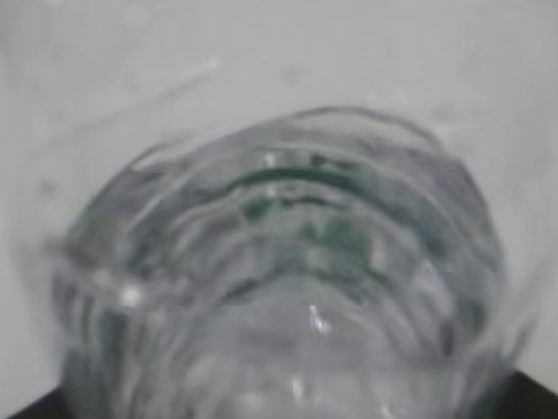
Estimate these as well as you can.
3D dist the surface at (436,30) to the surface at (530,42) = 5.5 centimeters
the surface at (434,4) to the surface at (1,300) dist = 30.4 centimeters
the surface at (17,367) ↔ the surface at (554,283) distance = 17.4 centimeters
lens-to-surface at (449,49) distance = 30.4 centimeters
